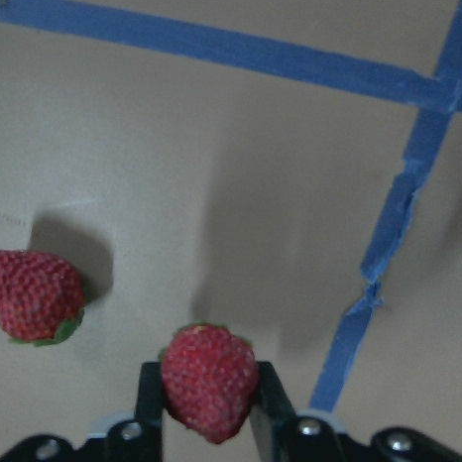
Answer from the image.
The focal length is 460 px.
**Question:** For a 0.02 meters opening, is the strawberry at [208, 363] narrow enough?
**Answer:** Nope

